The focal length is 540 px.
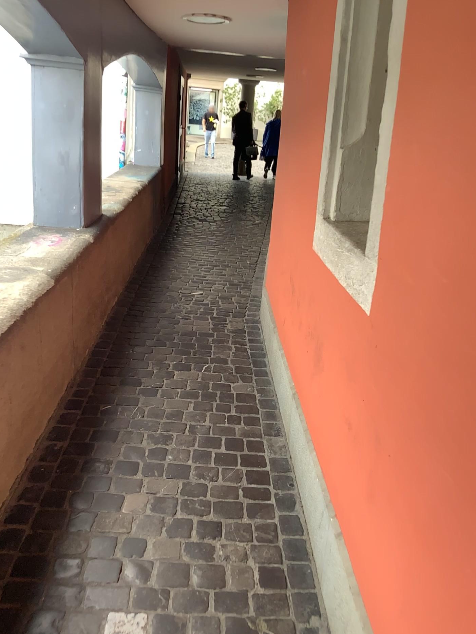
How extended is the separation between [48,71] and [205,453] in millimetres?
2072

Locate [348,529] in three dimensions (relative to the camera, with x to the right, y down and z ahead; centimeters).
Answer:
(29, 56, 144)

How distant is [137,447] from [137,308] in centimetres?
158

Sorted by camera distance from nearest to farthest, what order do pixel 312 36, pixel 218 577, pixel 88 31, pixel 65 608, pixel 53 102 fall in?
pixel 65 608
pixel 218 577
pixel 312 36
pixel 88 31
pixel 53 102

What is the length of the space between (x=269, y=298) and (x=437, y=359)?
228 cm

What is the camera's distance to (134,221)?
4215mm

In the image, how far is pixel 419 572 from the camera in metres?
0.98

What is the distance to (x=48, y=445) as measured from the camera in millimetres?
2145

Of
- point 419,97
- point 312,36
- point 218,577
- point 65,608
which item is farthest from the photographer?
point 312,36

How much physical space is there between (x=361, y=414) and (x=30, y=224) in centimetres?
220

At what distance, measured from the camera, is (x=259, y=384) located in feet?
9.02

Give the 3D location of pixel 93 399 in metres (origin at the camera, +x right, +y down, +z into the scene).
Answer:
(-0.66, 0.38, 2.48)

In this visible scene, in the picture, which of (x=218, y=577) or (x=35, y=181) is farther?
(x=35, y=181)

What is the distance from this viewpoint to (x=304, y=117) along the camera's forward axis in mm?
2422

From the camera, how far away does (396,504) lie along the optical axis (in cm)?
112

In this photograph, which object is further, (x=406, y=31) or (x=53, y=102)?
(x=53, y=102)

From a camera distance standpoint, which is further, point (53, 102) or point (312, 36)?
point (53, 102)

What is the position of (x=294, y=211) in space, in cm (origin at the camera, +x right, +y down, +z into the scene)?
(31, -57, 293)

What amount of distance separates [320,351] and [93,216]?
1.75m

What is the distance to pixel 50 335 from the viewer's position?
83.8 inches

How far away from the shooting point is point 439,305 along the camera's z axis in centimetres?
95

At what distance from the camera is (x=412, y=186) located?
1.12m

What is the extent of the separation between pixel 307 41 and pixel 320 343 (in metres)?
1.32
